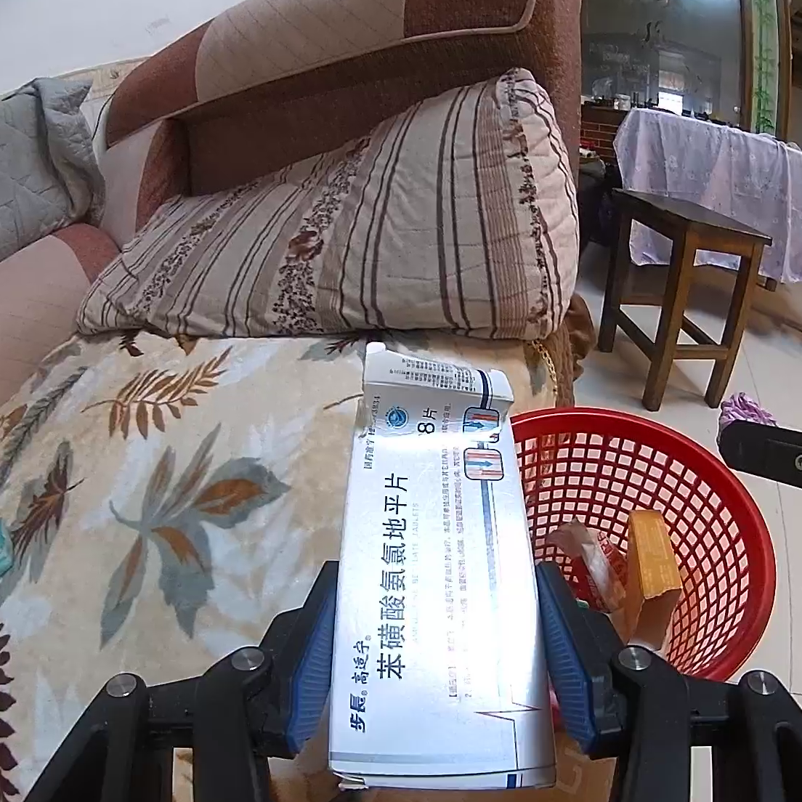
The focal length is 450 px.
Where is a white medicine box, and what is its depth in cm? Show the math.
Location: (438, 591)
Opposite edges: (339, 566), (534, 569)
Span in pixels = sqrt((534 - 339)^2 + (569 - 566)^2) = 195 px
Real span: about 5.0 cm
Depth = focal length * real span / span in pixels = 450 * 5.0 / 195 = 11.5 cm
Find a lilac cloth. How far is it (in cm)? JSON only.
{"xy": [758, 170], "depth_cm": 99.3}
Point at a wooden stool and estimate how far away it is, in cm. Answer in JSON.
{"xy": [685, 293], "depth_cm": 82.6}
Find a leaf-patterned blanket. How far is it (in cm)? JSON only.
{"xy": [155, 497], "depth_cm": 27.6}
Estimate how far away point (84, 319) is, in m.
0.522
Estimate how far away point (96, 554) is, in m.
0.237
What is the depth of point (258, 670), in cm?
7.2
